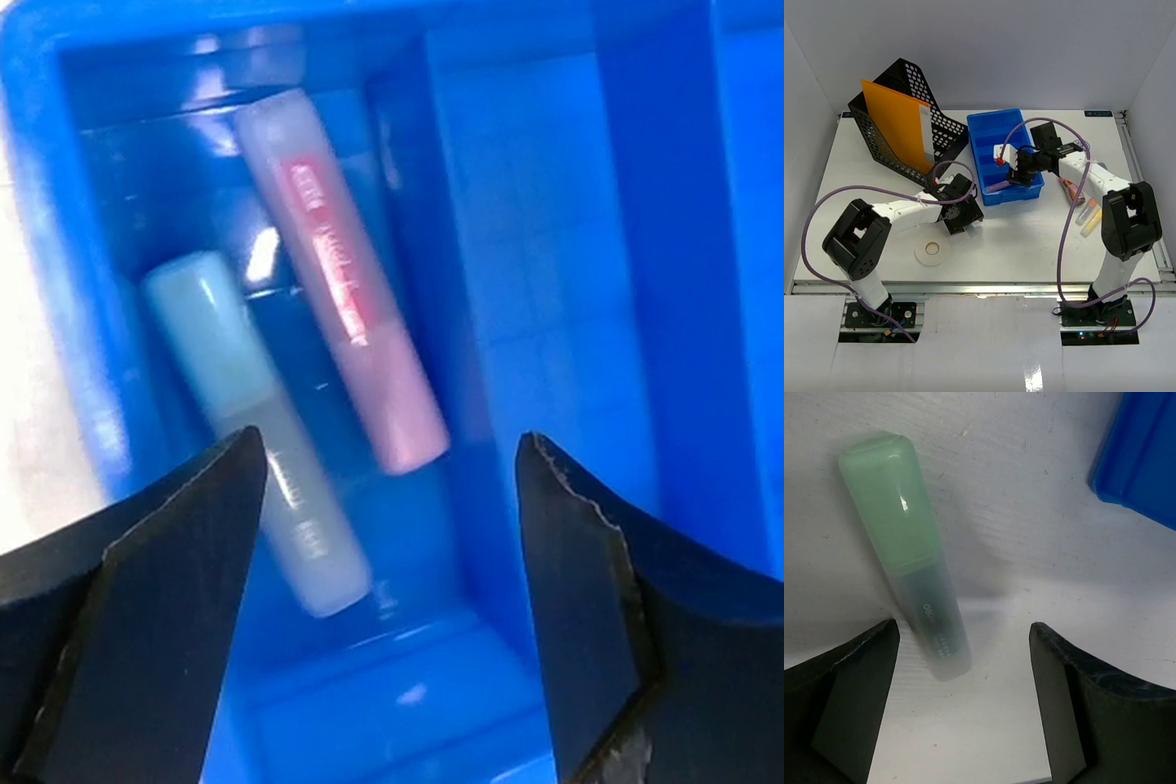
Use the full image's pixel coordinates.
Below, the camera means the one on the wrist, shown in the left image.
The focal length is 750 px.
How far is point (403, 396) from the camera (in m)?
0.223
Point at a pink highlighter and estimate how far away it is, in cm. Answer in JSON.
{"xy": [344, 309], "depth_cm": 21.5}
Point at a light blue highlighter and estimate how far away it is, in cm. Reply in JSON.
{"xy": [214, 331], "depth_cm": 20.3}
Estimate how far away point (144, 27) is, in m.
0.137
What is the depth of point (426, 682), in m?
0.224
